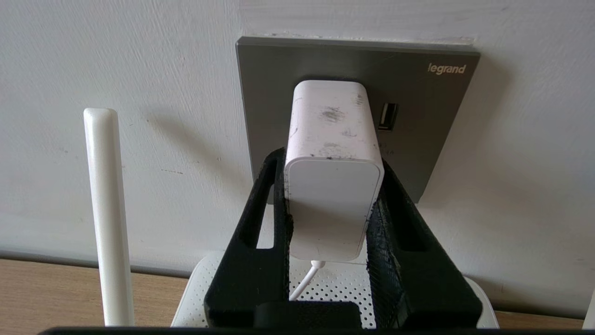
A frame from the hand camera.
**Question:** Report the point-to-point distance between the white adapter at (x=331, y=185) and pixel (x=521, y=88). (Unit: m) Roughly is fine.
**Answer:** 0.11 m

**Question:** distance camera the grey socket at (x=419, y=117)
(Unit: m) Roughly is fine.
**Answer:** 0.13 m

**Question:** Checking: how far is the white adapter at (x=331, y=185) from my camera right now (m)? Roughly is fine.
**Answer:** 0.10 m

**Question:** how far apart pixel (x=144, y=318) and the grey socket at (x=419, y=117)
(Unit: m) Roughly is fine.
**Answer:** 0.26 m

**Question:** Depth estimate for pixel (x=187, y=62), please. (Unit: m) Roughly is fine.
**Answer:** 0.14 m

